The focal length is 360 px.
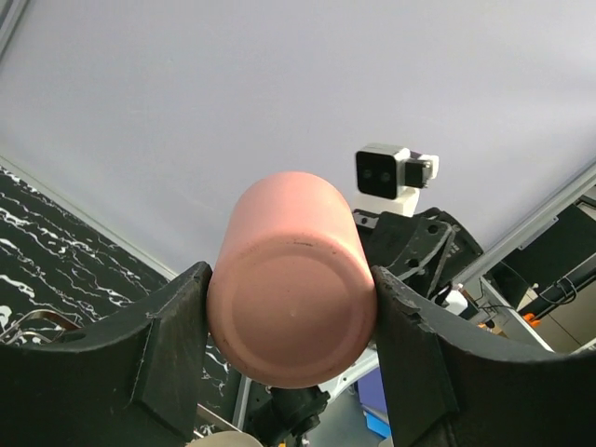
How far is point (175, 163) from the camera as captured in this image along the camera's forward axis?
2.483 ft

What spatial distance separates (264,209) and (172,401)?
7.3 centimetres

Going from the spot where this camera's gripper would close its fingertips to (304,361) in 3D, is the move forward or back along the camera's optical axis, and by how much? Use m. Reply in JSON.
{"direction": "back", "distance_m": 0.019}

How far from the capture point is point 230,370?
2.248 ft

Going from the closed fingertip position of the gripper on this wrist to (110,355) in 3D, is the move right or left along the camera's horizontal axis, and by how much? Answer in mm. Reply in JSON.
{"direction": "left", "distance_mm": 31}

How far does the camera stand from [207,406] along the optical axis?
58.8 centimetres

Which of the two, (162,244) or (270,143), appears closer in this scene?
(270,143)

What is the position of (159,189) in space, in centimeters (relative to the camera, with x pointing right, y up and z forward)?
(-30.0, 8.1, 77.8)

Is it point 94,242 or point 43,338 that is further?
point 94,242

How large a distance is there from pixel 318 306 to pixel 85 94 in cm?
77.0

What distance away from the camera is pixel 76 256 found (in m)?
0.627

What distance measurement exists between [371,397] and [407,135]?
643 mm

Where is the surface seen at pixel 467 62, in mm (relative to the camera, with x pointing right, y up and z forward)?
(319, 311, 680)

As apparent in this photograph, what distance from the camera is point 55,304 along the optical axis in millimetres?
533

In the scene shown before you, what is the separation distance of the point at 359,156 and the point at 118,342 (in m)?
0.269

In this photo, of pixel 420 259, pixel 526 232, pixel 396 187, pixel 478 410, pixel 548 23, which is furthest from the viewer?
pixel 526 232

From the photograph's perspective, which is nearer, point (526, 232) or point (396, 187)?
point (396, 187)

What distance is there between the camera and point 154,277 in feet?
2.369

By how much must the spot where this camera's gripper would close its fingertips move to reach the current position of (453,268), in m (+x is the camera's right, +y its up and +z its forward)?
(0.142, -0.019, 0.179)

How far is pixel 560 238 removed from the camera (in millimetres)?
896

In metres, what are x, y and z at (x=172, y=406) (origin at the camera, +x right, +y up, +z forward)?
(-0.033, -0.047, 0.094)

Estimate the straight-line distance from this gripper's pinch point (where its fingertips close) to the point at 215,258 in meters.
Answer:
0.725

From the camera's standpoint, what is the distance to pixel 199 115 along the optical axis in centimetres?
71.8

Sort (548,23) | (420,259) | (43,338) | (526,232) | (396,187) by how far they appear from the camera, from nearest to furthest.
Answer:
(420,259)
(396,187)
(43,338)
(548,23)
(526,232)

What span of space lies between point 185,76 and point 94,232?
0.347 metres

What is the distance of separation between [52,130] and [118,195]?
17.5 centimetres

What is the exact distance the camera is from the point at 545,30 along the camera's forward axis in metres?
0.658
